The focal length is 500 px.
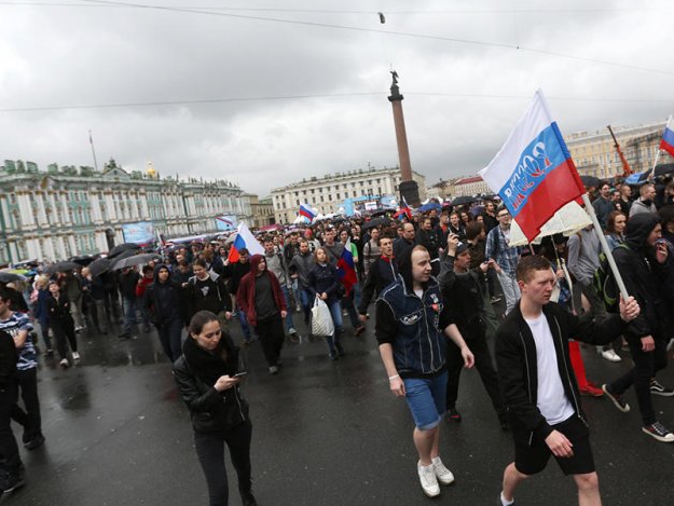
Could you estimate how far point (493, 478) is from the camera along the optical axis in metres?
3.76

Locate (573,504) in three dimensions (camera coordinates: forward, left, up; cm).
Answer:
(327, -163, -173)

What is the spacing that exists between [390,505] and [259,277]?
4573 millimetres

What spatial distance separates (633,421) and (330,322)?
4.33 metres

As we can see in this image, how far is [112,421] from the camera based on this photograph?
6.75 m

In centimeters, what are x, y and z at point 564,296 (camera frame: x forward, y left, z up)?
(609, -292, -55)

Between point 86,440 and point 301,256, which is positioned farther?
point 301,256

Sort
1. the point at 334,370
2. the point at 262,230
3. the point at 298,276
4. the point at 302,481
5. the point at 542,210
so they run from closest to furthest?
the point at 542,210 < the point at 302,481 < the point at 334,370 < the point at 298,276 < the point at 262,230

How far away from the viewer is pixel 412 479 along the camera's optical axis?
4001 millimetres

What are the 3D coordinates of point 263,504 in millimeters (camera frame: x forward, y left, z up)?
(4086, 555, -1992)

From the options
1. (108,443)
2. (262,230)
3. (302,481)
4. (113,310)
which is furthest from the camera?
(262,230)

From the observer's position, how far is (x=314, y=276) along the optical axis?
8094mm

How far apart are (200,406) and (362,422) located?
243 centimetres

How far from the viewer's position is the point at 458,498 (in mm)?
3608

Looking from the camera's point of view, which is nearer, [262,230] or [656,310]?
[656,310]

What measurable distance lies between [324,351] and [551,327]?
19.7 feet

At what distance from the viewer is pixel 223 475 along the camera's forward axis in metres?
3.41

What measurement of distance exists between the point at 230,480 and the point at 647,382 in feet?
12.0

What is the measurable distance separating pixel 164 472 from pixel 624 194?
9222 mm

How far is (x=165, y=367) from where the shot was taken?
358 inches

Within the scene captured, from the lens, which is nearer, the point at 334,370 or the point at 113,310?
the point at 334,370

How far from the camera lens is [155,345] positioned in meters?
11.0

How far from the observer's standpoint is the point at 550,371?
8.74ft
